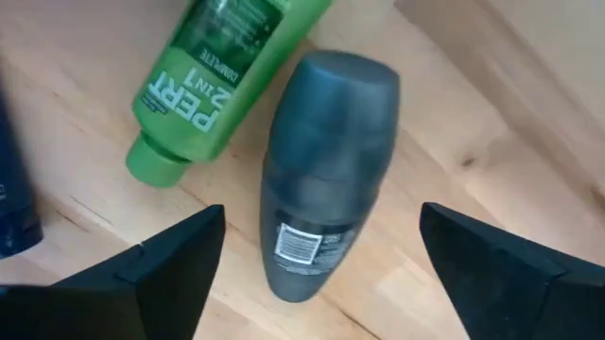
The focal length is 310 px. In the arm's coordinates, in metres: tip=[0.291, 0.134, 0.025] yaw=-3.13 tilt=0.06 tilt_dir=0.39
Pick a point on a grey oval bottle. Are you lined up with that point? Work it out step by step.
Grey oval bottle: at (326, 170)
Spot straight below the gripper: (330, 215)
Gap right in the image ≈ -0.002 m
Gap up in the image ≈ 0.018 m
Image right, in the arm's axes = (cos(yaw), sin(yaw)) = (cos(-3.13), sin(-3.13)) = (-1.000, -0.012)
Image up, in the arm's axes = (-sin(yaw), cos(yaw)) = (0.012, -1.000)
Move = gap right * image right + gap up * image up = -0.002 * (-1.000, -0.012) + 0.018 * (0.012, -1.000) = (0.002, -0.018) m
Goal = tip + move = (0.291, 0.134) + (0.002, -0.018) = (0.293, 0.116) m
Distance to move = sqrt(0.002^2 + (-0.018)^2) = 0.018 m
Lined up (within 0.02 m)? 0.018 < 0.02, so yes
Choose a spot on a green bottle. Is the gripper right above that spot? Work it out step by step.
Green bottle: at (221, 76)
Spot straight below the gripper: (330, 215)
Gap right in the image ≈ -0.036 m
Gap up in the image ≈ 0.048 m
Image right, in the arm's axes = (cos(yaw), sin(yaw)) = (cos(-3.13), sin(-3.13)) = (-1.000, -0.012)
Image up, in the arm's axes = (-sin(yaw), cos(yaw)) = (0.012, -1.000)
Move = gap right * image right + gap up * image up = -0.036 * (-1.000, -0.012) + 0.048 * (0.012, -1.000) = (0.037, -0.048) m
Goal = tip + move = (0.291, 0.134) + (0.037, -0.048) = (0.328, 0.086) m
Distance to move = sqrt(0.037^2 + (-0.048)^2) = 0.061 m
Lined up (within 0.02 m)? 0.061 >= 0.02, so no
